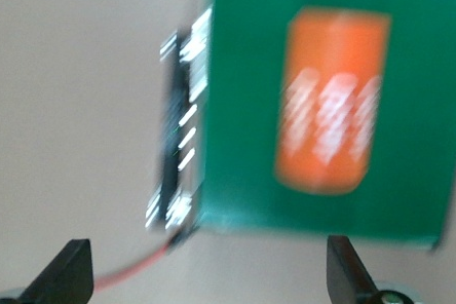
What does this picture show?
A blurry view of a green box-like object with an orange label, next to a dark and shiny metallic item and a red cable on a pale surface, with two dark gripper fingers at the bottom.

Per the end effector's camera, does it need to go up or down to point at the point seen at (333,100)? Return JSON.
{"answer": "up"}

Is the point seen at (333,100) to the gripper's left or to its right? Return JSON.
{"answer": "right"}

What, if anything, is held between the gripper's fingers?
Nothing

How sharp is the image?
It is quite blurry, with noticeable motion blur.

